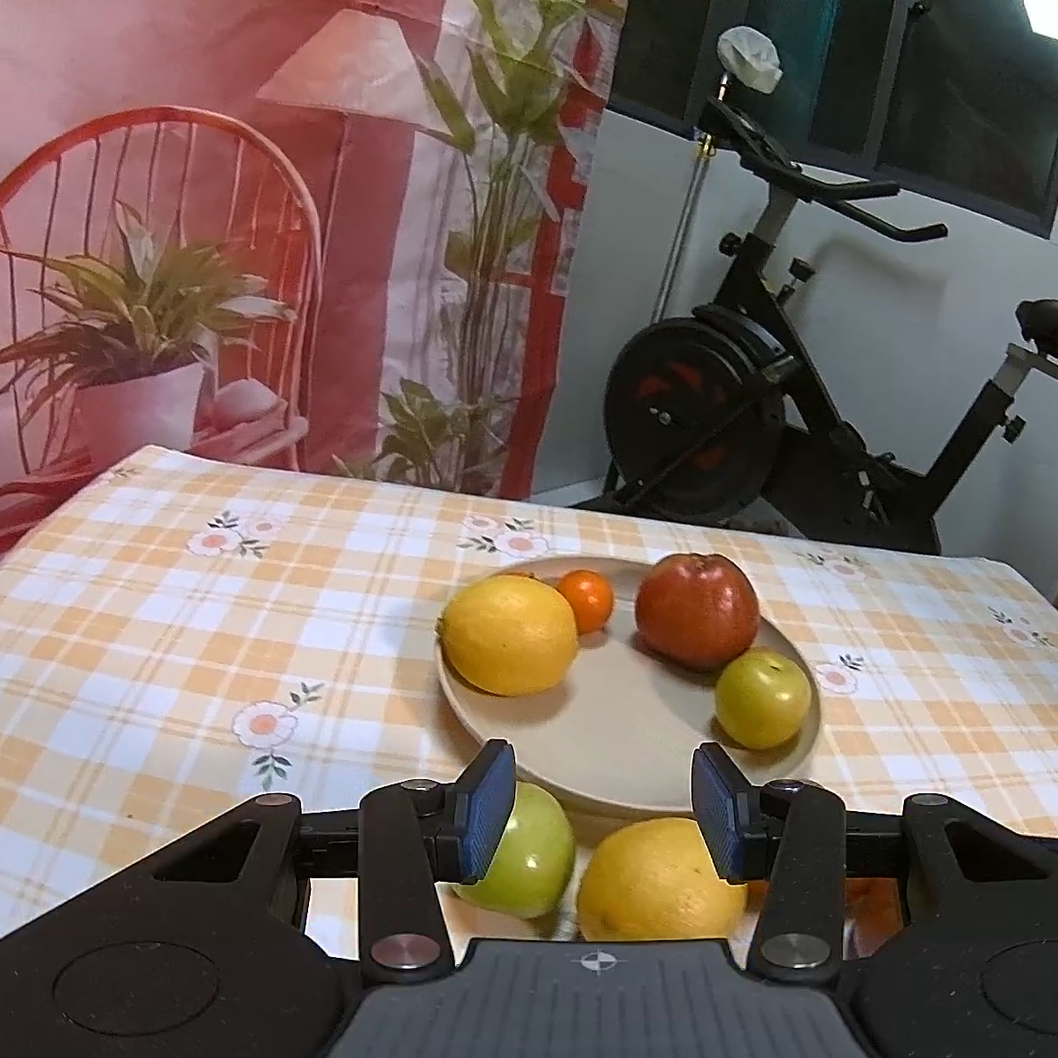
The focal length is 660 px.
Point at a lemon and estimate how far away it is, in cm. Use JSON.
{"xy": [507, 633], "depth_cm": 29.3}
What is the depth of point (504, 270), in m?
0.86
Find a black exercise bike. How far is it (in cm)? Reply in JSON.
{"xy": [699, 389], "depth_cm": 138.0}
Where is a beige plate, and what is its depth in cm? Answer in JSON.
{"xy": [611, 741], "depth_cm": 30.7}
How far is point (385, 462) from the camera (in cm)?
83.9
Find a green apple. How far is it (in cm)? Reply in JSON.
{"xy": [527, 876], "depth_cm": 20.0}
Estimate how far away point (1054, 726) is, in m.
0.38
